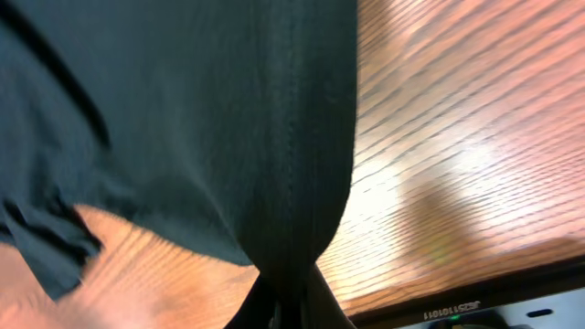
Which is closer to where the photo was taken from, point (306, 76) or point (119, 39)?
Point (306, 76), by the look of it.
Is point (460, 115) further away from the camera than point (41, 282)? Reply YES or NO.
NO.
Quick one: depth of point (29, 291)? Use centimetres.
About 44.7 cm.
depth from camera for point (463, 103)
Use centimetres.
18.8 cm from the camera.
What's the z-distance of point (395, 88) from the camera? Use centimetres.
That's 19.3 cm.
